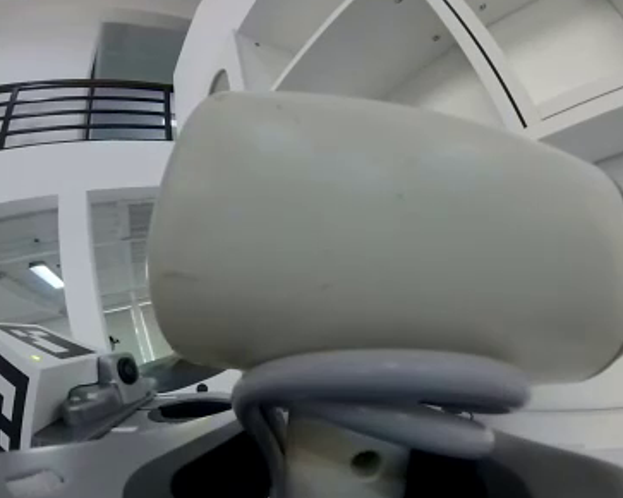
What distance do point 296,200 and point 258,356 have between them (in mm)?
36

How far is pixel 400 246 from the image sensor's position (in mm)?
48

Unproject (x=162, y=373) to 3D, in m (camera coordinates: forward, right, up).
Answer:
(0.962, -0.653, -0.513)

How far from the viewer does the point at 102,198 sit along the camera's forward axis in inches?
68.78

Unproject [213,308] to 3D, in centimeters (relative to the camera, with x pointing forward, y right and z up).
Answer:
(5.4, -2.1, -1.2)

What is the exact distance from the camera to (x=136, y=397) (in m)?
0.14

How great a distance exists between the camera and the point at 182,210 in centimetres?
5.3

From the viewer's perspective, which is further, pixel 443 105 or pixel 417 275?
pixel 443 105

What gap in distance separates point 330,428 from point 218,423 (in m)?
0.04

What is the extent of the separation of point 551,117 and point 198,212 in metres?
0.28

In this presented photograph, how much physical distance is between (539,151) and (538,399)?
1.820 ft

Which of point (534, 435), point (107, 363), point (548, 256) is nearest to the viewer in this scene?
point (548, 256)

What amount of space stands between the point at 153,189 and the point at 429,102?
209.6 cm

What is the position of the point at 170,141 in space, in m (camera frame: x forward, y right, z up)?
(2.096, -1.223, 0.948)

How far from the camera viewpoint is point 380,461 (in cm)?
5.3

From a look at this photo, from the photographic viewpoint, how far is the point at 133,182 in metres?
1.81

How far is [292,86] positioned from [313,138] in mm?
522

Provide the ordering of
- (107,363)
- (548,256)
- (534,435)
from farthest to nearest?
(534,435)
(107,363)
(548,256)

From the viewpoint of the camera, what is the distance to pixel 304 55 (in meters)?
0.41

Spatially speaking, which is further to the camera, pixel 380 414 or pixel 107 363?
pixel 107 363

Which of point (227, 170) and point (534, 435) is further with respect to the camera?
point (534, 435)

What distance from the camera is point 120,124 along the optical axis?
78.91 inches

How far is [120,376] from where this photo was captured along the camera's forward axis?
0.13 metres
